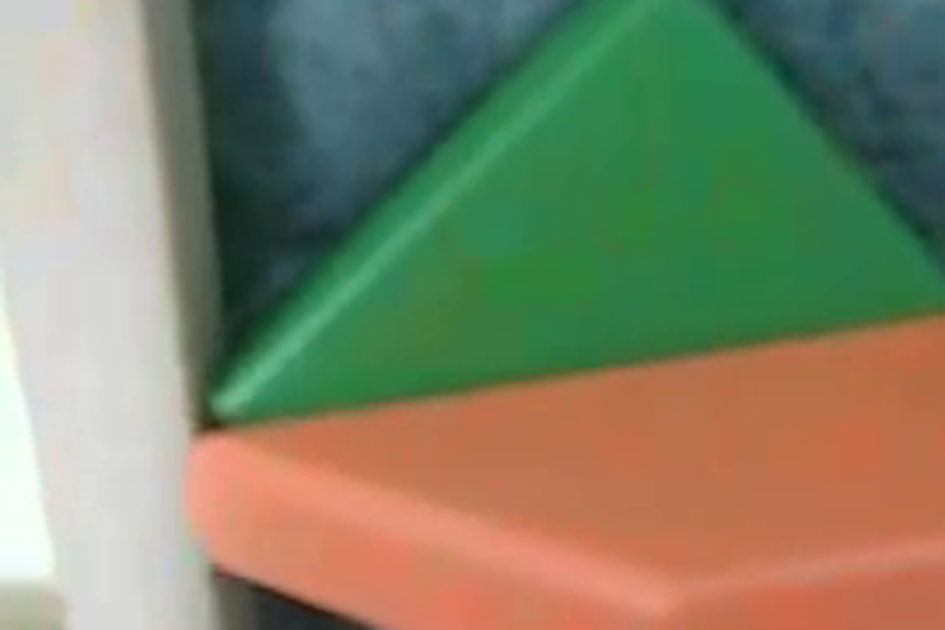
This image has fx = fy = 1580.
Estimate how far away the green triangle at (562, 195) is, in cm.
8.5
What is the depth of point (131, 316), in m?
0.08
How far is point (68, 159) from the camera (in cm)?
8.0
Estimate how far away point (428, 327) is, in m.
0.09
